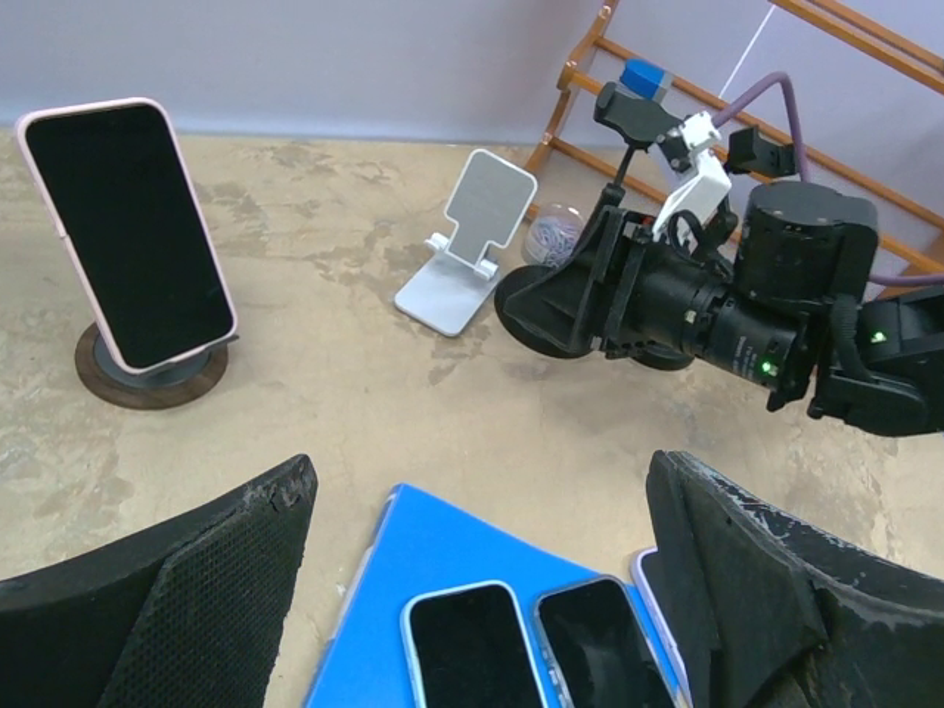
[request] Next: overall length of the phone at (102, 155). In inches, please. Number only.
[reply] 5.9
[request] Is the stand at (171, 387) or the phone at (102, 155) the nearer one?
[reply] phone
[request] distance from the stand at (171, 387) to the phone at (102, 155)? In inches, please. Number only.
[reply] 6.1
